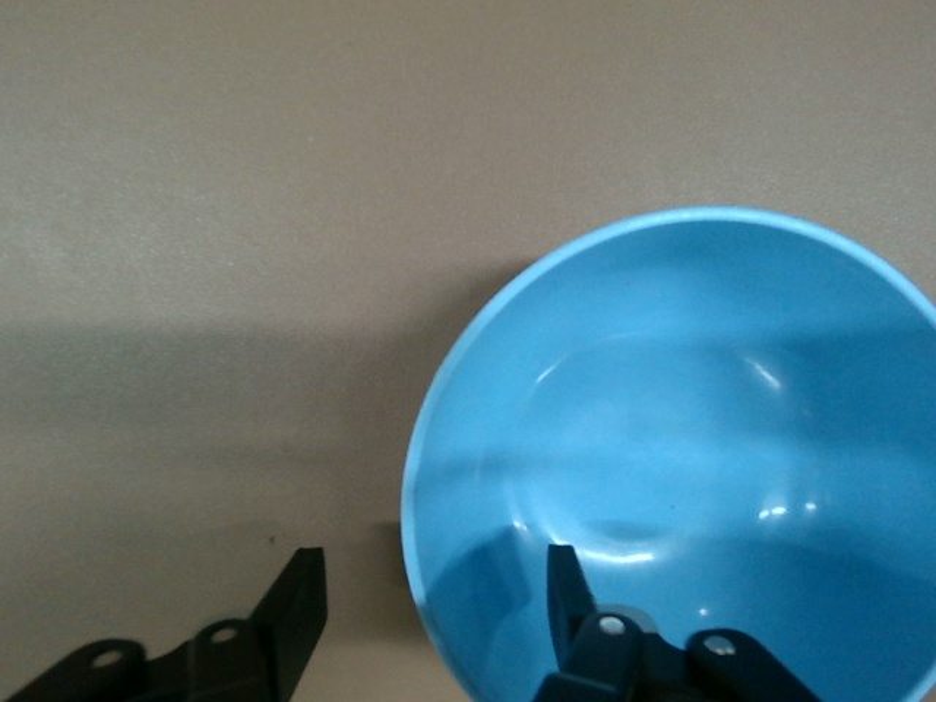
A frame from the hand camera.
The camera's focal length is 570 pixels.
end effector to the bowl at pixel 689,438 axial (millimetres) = 13
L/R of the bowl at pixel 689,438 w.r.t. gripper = right
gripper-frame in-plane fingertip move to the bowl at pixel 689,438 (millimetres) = right 77 / up 36
